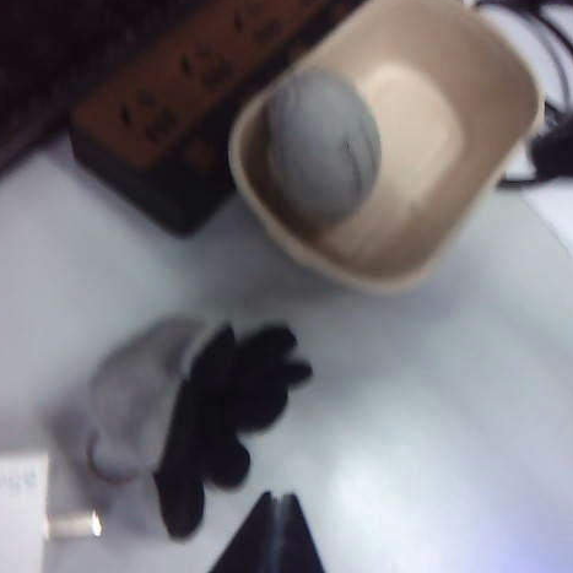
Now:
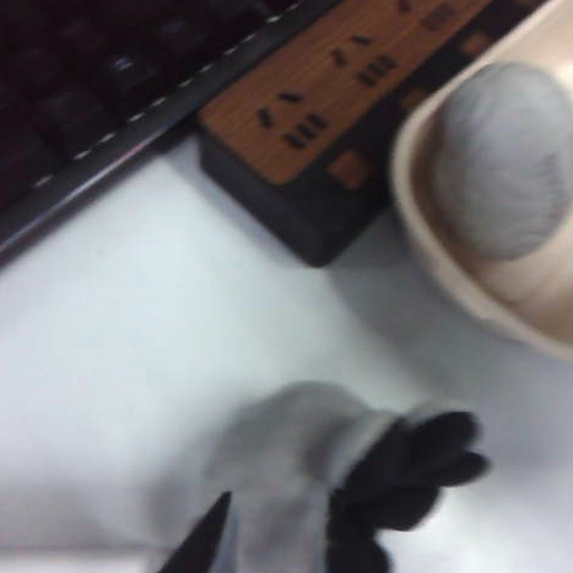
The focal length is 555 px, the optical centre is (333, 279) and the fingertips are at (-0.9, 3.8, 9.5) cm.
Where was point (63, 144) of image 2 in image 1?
out of view
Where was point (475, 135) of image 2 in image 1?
[288, 127]
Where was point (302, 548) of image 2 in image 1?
[160, 419]
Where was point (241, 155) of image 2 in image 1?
[107, 146]
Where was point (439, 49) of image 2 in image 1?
[269, 57]
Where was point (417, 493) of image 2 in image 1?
[262, 395]
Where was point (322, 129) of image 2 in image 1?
[173, 125]
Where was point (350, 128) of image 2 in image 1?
[197, 123]
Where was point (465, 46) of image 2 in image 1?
[290, 53]
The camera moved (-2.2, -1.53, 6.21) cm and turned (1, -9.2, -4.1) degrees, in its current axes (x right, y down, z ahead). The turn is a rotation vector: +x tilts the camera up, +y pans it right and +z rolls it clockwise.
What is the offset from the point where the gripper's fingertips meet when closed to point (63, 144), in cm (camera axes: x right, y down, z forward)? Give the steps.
Match in image 1: out of view, so can't triangulate
Depth ~ 18.5 cm
Right of the camera = (x - centre x) * depth / focal length = (63 - 333) * 18.5 / 555 = -9.0 cm
Down from the camera = (y - centre y) * depth / focal length = (144 - 279) * 18.5 / 555 = -4.5 cm
From the fingertips = (right, down, depth) - fingertips = (-9.0, -4.5, 18.5) - (-0.9, 3.8, 9.5) = (-8.1, -8.3, 9.0) cm
Between the fingers? no
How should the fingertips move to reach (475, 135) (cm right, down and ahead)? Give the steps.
Match in image 1: (288, 127)
Lens distortion: small
Corrected for the turn = (288, 127) rotated by (-1, 9.2, 4.1) degrees = (388, 138)
Parallax in x = 388 - 475 = -87 px
Pixels from centre = 388 - 333 = 55 px
Depth = (focal length * move right - pixels from centre * move ahead) / parallax = (555 * (-2.2) - 55 * 6.21) / (-87) = (-1221 - 341.55) / (-87) = -1562.55 / (-87) = 18.0 cm
Right of the camera = (x - centre x) * depth / focal length = (475 - 333) * 18.0 / 555 = 4.6 cm
Down from the camera = (y - centre y) * depth / focal length = (135 - 279) * 18.0 / 555 = -4.7 cm
From the fingertips = (right, down, depth) - fingertips = (4.6, -4.7, 18.0) - (-0.9, 3.8, 9.5) = (5.5, -8.5, 8.5) cm
Between the fingers? no
